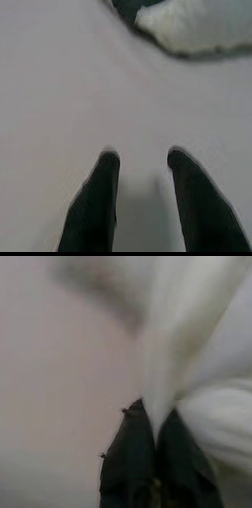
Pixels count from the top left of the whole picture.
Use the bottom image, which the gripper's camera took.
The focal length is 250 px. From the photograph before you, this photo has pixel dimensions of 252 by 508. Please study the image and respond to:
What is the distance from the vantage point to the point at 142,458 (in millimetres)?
70

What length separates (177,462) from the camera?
0.229 feet

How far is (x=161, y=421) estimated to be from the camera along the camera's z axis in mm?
79

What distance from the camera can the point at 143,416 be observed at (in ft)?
0.256

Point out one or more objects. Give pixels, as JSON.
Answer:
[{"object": "blanket", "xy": [224, 374]}]
